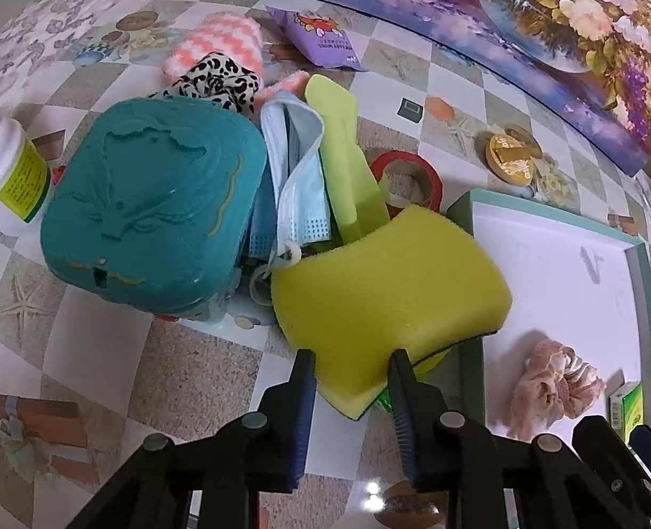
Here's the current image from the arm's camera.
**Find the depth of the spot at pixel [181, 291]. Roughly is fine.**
4 inches

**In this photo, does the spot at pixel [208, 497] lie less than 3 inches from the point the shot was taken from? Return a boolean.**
true

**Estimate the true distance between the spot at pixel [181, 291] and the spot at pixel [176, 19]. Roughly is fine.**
12 inches

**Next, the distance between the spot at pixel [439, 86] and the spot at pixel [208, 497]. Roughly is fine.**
13 inches

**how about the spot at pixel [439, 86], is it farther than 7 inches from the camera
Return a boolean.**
true

